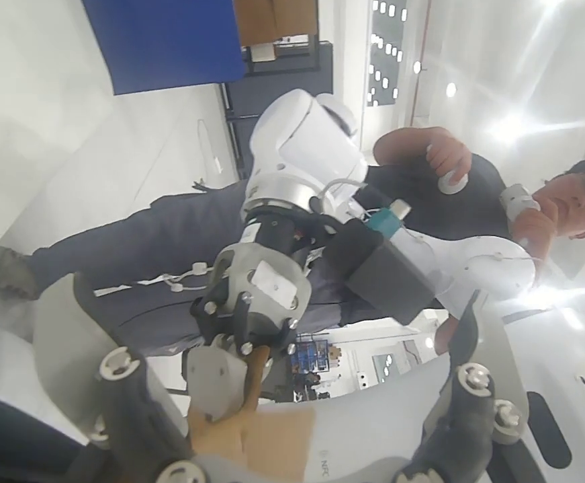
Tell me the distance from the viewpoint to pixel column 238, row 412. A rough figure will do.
20 cm
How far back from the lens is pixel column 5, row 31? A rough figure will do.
30 cm
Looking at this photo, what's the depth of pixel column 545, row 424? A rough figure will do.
27 cm
